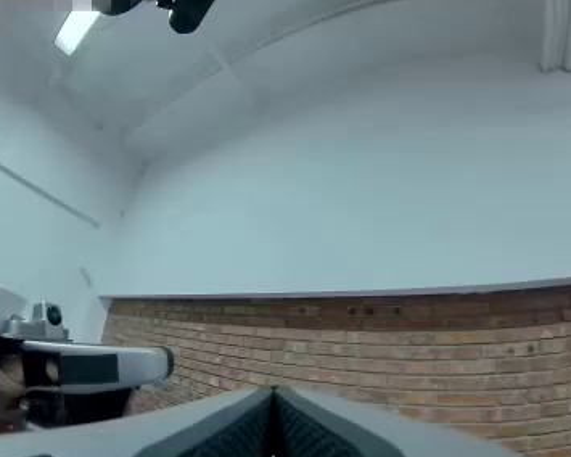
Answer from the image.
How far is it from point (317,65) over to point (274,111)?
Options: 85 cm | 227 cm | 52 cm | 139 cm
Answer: 52 cm
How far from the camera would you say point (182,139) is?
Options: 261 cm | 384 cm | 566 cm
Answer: 261 cm
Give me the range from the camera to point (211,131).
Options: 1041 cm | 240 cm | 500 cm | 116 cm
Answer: 240 cm
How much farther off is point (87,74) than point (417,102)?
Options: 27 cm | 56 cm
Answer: 56 cm
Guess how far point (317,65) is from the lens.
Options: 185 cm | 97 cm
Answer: 185 cm
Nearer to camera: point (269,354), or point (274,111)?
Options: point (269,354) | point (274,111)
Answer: point (269,354)
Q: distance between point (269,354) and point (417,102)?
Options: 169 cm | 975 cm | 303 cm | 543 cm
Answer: 169 cm
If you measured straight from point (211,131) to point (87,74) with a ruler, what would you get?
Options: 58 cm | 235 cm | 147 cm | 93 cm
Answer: 147 cm
